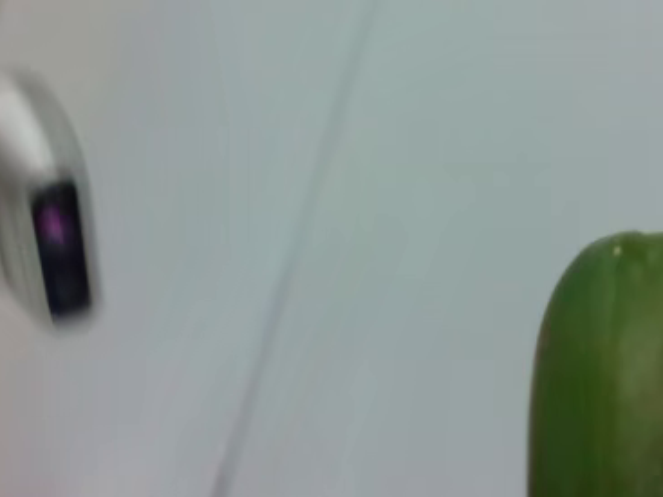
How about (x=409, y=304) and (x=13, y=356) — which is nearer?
(x=409, y=304)

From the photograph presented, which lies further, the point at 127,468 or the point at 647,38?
the point at 127,468

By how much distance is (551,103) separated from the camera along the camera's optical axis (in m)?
0.528

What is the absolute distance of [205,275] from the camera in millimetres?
766

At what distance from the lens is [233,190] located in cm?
75.7

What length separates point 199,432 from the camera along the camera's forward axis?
0.738 metres

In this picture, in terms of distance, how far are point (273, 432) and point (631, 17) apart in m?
0.329

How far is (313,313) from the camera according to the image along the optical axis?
66.0 centimetres

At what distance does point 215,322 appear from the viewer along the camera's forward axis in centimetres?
74.6

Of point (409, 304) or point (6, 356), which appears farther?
point (6, 356)

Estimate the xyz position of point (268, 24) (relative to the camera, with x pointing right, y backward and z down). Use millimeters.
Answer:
(-43, -753, -155)

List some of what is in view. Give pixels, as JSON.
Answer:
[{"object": "cucumber", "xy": [660, 441]}]

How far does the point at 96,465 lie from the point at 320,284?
0.944 ft

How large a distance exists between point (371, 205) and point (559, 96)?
14.8 cm

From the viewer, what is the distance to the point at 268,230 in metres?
0.715

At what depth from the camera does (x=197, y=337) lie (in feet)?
2.499

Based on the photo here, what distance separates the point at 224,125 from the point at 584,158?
0.337m

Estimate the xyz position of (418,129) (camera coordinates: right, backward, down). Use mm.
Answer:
(49, -609, -67)
